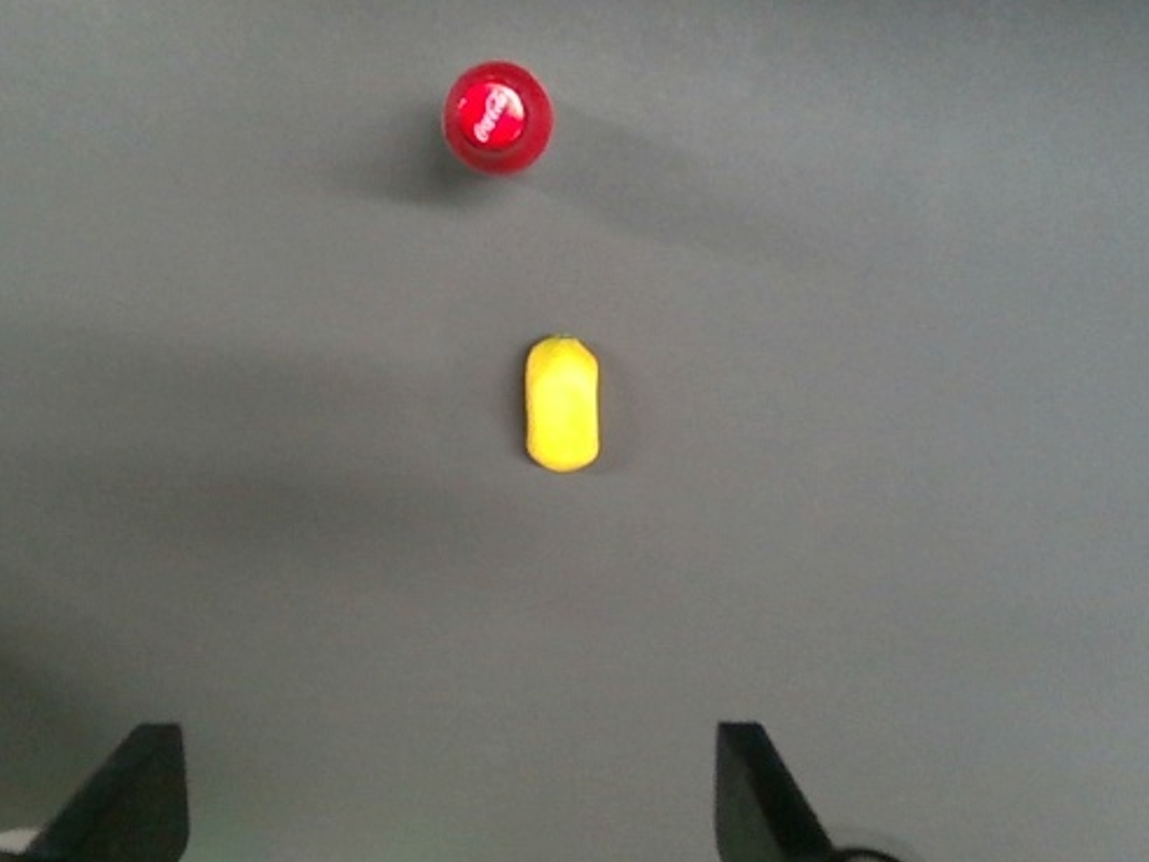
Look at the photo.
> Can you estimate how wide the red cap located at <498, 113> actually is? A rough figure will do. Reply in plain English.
Maybe 4 cm.
